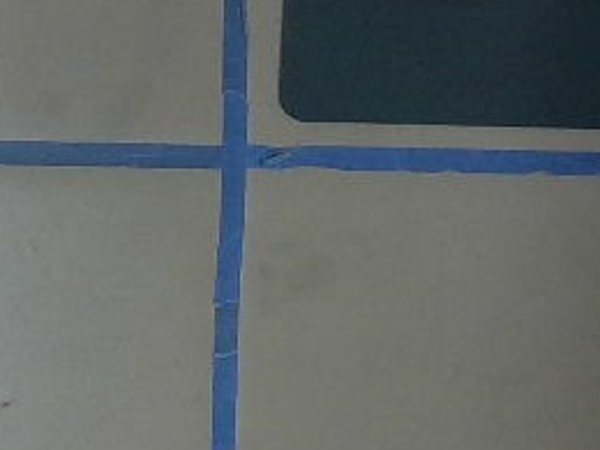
| estimated depth of the point at column 345, row 68 | 43.3 cm |
| the point at column 488, row 238 to the point at column 345, row 68 dist | 9.2 cm |
| the point at column 492, row 165 distance from lens | 44.9 cm |
| the point at column 208, row 130 distance from lens | 43.3 cm |
| the point at column 68, row 388 range from camera | 45.1 cm |
| the point at column 231, row 250 range from camera | 44.5 cm |
| range to the point at column 488, row 238 | 45.6 cm |
